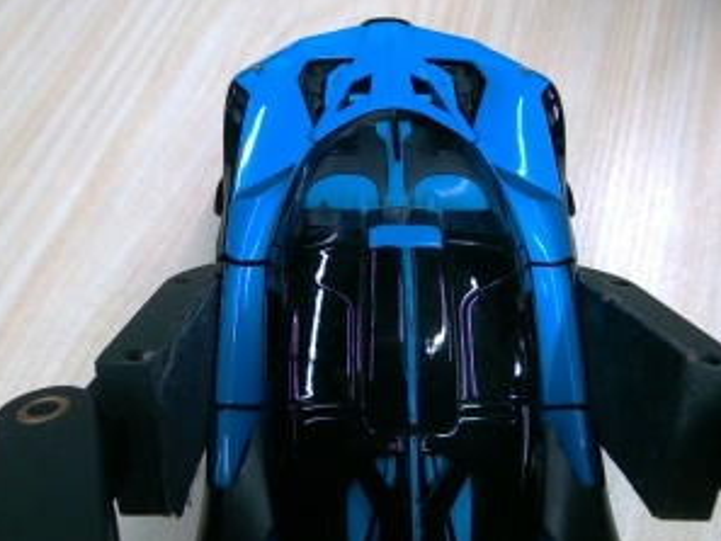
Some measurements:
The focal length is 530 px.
How far away from the viewer does the blue-and-black toy car located at 396,275 sit? No need to be exact.

0.08 metres

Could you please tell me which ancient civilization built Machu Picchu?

Machu Picchu was built by the Inca civilization in the fifteenth century.

I need to know which of the spot at 144,411 and the spot at 239,178 is farther from the camera.

The spot at 239,178

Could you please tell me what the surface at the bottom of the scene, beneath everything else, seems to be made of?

Wood or a wood-look laminate

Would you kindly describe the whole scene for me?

A blue and black toy sports car sits on a pale, wood-grained surface, seen from above. Dark gripper jaws are positioned on either side of it, and its lower end runs out of the frame.

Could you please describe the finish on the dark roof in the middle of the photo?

Glossy, with bright reflections

